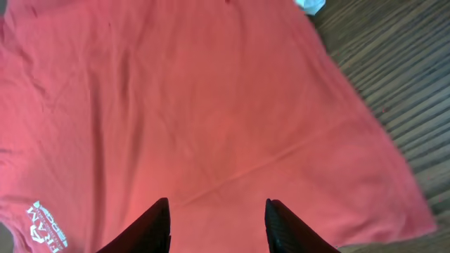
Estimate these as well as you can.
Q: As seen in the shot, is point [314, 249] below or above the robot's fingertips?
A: Below.
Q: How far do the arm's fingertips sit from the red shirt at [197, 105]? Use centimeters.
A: Approximately 16.2 cm.
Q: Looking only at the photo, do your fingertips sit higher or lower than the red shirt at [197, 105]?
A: Lower.
